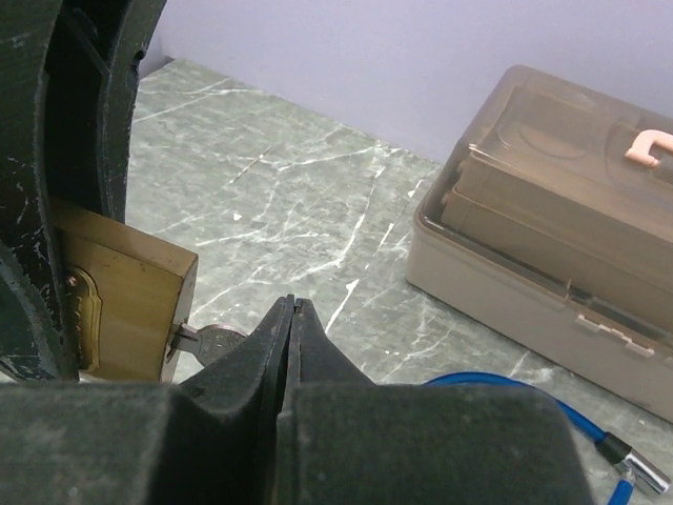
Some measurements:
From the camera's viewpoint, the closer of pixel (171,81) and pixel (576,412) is pixel (576,412).
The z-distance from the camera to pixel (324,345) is 4.0 inches.
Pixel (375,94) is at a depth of 27.5 inches.
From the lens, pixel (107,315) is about 4.0 inches away.
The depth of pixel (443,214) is 18.7 inches.
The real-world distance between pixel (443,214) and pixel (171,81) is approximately 21.9 inches.
